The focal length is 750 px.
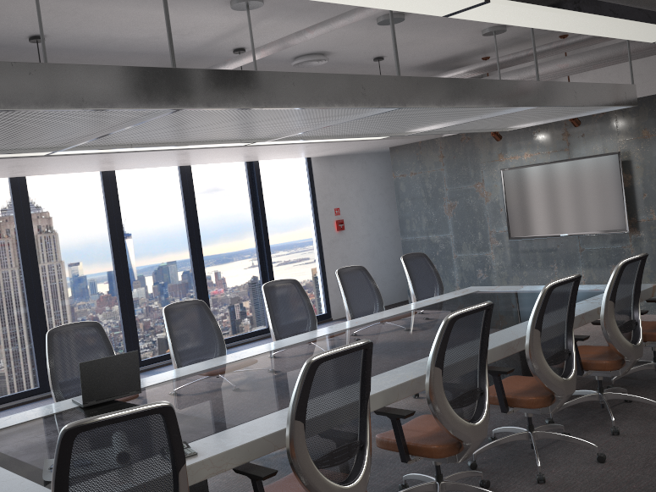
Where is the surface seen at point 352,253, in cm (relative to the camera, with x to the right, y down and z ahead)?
(39, 12, 1210)

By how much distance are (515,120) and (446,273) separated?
442 centimetres

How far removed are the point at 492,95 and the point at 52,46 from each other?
3527mm

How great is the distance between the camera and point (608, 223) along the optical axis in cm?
914

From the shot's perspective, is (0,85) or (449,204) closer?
(0,85)

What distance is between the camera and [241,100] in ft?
12.2

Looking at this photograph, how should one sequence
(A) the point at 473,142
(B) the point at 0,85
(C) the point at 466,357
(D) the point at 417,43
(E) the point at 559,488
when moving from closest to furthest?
(B) the point at 0,85, (C) the point at 466,357, (E) the point at 559,488, (D) the point at 417,43, (A) the point at 473,142

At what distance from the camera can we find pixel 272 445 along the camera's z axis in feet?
11.3

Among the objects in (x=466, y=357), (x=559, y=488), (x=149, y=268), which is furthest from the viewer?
(x=149, y=268)

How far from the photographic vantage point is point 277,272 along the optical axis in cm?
1103

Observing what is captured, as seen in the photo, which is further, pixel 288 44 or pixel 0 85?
pixel 288 44

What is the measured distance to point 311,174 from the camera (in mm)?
11600

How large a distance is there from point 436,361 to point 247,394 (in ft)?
3.82

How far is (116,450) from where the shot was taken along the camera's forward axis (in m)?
2.62

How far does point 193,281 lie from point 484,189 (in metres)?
4.18

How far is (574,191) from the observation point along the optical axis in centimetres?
938

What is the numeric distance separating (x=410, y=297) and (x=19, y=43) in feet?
24.0

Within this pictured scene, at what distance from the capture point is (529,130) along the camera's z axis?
985 centimetres

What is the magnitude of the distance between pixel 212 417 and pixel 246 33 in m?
3.82

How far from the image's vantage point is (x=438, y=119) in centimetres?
588

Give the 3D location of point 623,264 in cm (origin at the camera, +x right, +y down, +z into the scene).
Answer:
(195, 12, 505)

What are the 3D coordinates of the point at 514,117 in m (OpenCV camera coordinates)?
(1.61, -1.12, 6.57)

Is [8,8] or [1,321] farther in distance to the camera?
[1,321]
